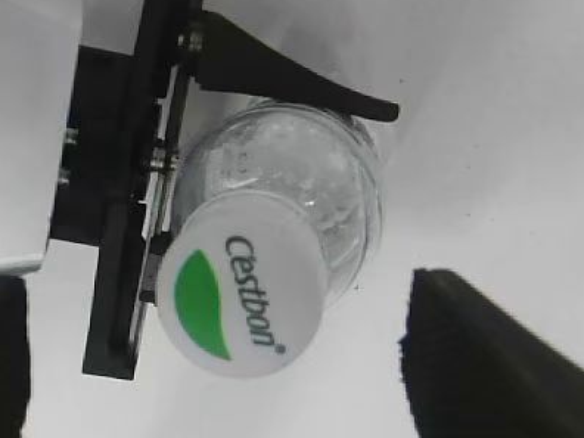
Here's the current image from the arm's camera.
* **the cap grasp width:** 3 cm
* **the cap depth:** 13 cm
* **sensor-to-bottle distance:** 13 cm
